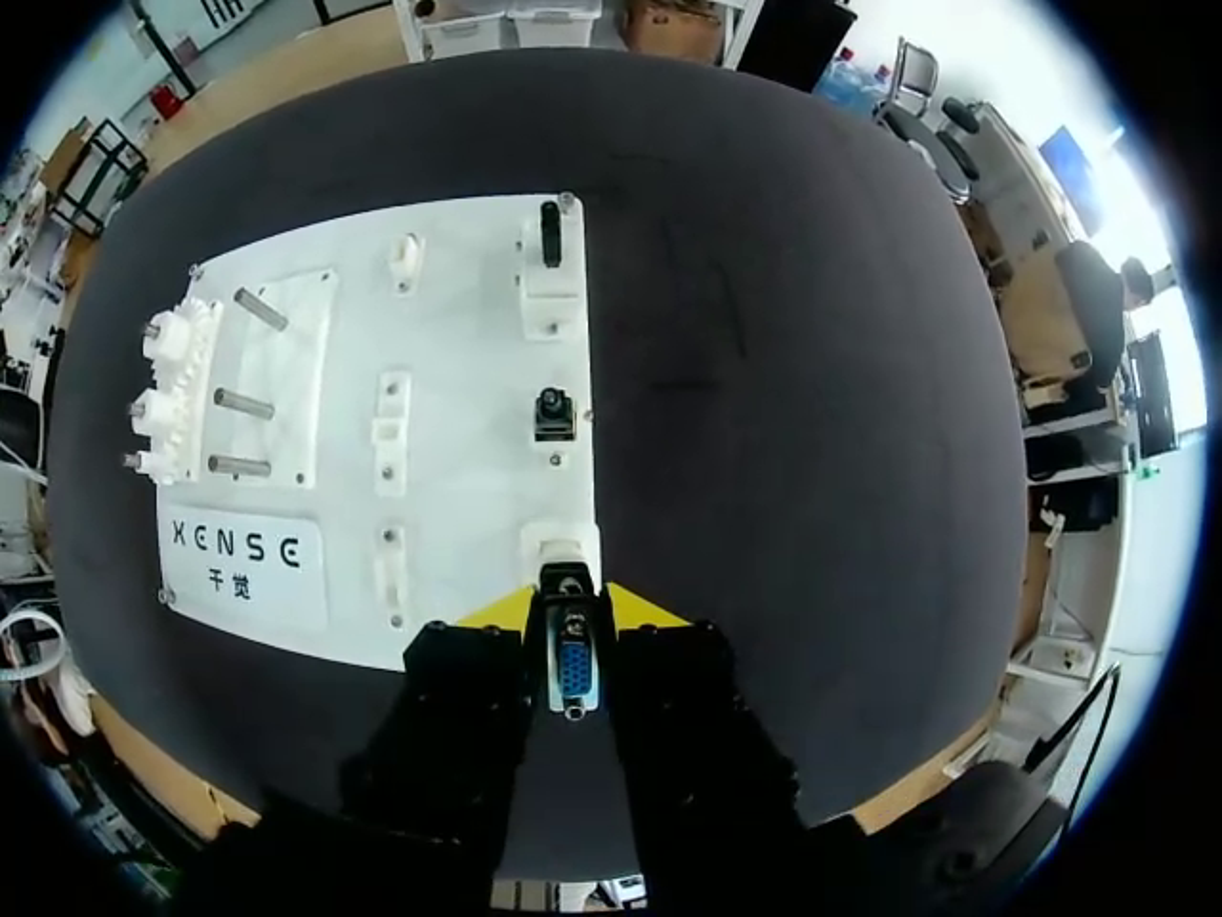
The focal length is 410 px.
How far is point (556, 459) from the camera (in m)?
0.180
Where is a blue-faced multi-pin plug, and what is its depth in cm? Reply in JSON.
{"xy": [569, 673], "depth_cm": 9.3}
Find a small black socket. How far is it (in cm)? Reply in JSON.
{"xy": [556, 409], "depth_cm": 16.1}
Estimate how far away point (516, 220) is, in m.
0.193
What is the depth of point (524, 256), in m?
0.170
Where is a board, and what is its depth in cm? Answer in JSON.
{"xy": [461, 344], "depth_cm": 18.3}
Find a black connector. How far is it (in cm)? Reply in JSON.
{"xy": [550, 234], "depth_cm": 14.8}
